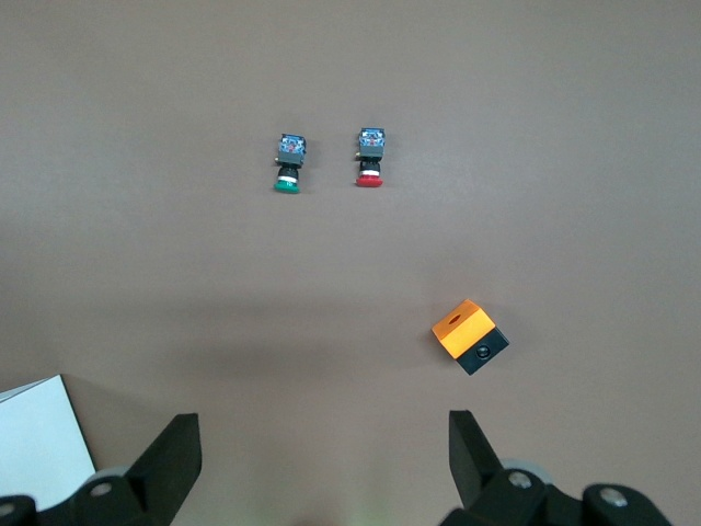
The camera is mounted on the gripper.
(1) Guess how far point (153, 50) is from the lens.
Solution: I'd estimate 61.5 centimeters.
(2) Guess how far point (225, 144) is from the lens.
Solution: I'd estimate 62.7 centimeters.
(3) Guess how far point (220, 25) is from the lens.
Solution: I'd estimate 60.9 centimeters.
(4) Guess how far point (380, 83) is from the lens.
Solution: I'd estimate 61.3 centimeters.
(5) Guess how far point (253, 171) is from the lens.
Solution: I'd estimate 63.0 centimeters.
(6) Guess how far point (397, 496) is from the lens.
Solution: I'd estimate 67.6 centimeters.
